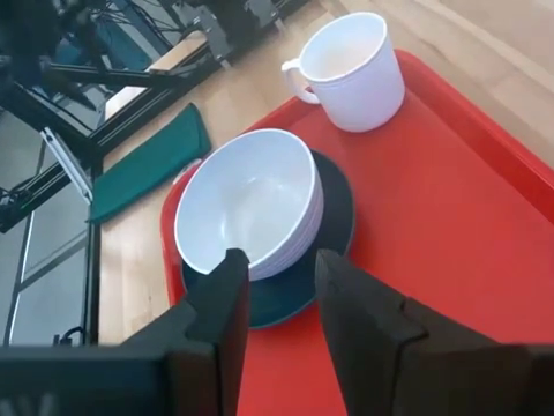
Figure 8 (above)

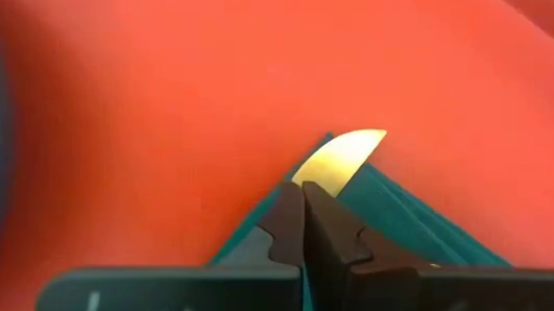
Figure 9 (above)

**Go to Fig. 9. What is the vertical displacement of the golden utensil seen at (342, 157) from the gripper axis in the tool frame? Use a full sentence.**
In the end effector frame, the vertical misalignment between the approach axis and the golden utensil seen at (342, 157) is 0.013 m up.

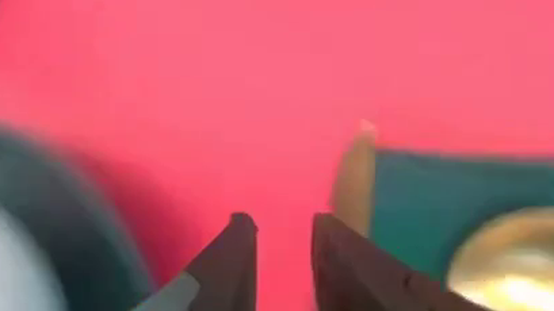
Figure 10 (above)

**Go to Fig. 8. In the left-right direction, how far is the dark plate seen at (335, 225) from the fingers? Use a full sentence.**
The side offset from the fingertips to the dark plate seen at (335, 225) works out to 0.061 m to the right.

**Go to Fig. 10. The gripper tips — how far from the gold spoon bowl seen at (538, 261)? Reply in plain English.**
Straight-line range from the fingertips to the gold spoon bowl seen at (538, 261): 0.080 m.

